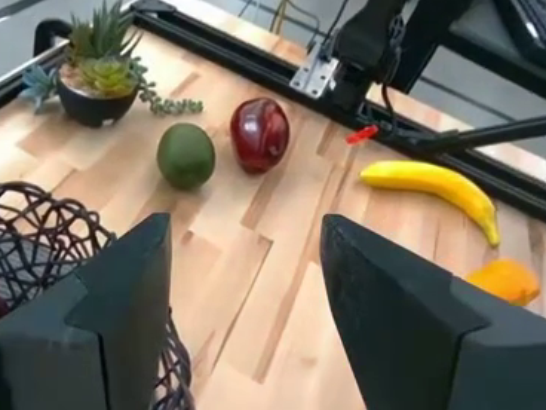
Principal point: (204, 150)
Find the banana in the camera frame (x right, y down, z forward) and report its coordinates in cm. (24.9, 3.3, 64.4)
What translation vector, in cm, points from the camera to the produce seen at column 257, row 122? Axes: x right, y down, z forward. (6.5, -3.3, 58.3)
